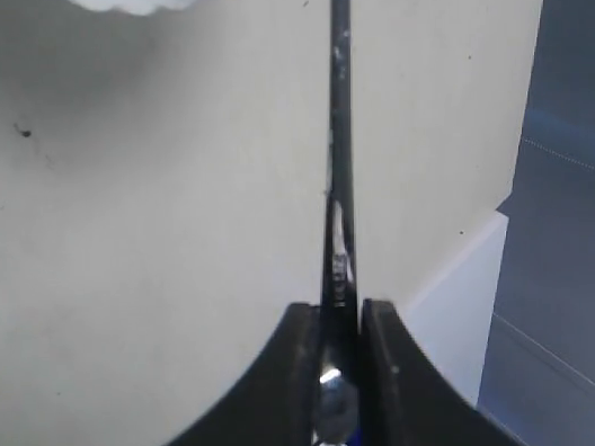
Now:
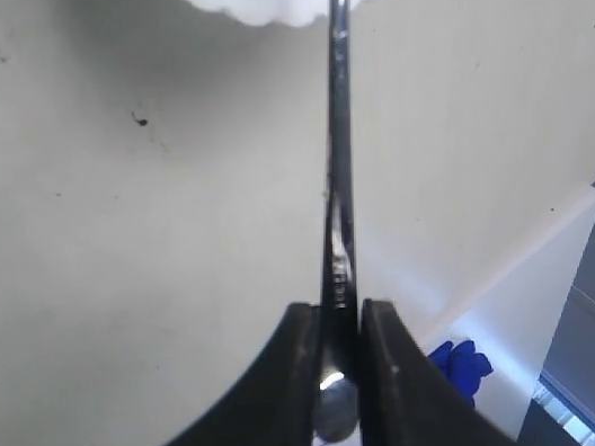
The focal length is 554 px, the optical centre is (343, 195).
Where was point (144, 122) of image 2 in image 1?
[28, 133]
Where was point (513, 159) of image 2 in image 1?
[414, 181]
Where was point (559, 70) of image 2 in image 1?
[445, 97]
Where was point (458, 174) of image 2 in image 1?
[361, 194]
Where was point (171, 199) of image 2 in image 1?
[61, 214]
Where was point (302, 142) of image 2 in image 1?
[197, 158]
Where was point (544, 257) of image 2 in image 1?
[460, 280]
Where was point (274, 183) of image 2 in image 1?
[171, 199]
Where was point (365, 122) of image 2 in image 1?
[260, 140]
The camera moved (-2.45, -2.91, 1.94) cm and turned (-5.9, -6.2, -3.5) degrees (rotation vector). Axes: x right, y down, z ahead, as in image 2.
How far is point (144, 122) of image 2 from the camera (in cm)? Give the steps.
Match in image 1: (28, 133)
Lens distortion: small
Without the rotation = (28, 133) rotated by (5.9, 6.2, 3.5) degrees = (104, 62)
Parallax in y = 62 − 122 = -60 px
Pixels from centre = 62 − 195 = -133 px
Depth = (focal length × move down − pixels from centre × move ahead) / parallax = (554 × (-2.91) − (-133) × 1.94) / (-60) = (-1612.14 − (-258.02)) / (-60) = -1354.12 / (-60) = 22.6 cm
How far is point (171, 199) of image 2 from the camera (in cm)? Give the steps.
Match in image 1: (61, 214)
Lens distortion: small
Without the rotation = (61, 214) rotated by (5.9, 6.2, 3.5) degrees = (133, 143)
Parallax in y = 143 − 199 = -56 px
Pixels from centre = 143 − 195 = -52 px
Depth = (focal length × move down − pixels from centre × move ahead) / parallax = (554 × (-2.91) − (-52) × 1.94) / (-56) = (-1612.14 − (-100.88)) / (-56) = -1511.26 / (-56) = 27.0 cm
